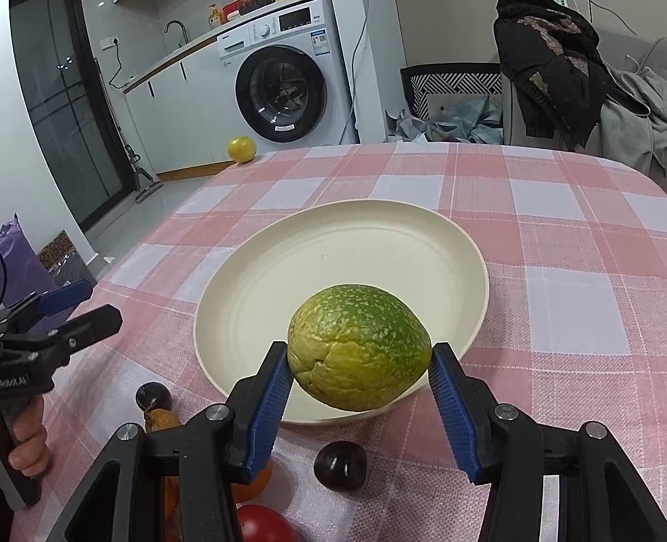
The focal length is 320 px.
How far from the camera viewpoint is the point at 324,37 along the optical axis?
42.38 inches

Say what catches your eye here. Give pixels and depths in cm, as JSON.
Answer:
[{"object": "empty cream plate", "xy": [293, 267], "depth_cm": 26.1}, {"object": "red tomato", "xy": [267, 533], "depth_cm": 9.9}, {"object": "green-yellow citrus fruit", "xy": [358, 346], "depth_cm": 9.7}]

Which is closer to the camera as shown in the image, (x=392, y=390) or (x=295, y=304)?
(x=392, y=390)

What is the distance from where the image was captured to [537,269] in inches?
7.94

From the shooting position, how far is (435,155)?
1.261 ft

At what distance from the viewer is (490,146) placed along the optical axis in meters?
0.380

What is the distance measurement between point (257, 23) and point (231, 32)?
0.169m

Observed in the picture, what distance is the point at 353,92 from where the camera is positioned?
1.244 m

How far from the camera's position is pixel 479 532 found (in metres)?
0.094

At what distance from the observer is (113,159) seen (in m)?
1.909

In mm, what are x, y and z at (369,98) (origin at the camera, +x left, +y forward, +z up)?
(-146, 1239, 753)

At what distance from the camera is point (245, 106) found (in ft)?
4.574

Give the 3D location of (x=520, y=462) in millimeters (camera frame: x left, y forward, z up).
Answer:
(-41, 52, -43)

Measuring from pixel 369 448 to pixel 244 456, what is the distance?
98mm

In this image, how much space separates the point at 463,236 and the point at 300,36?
1.362 meters

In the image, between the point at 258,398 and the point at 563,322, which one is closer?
the point at 258,398

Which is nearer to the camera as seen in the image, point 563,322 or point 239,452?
point 239,452

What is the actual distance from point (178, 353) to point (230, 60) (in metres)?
1.615
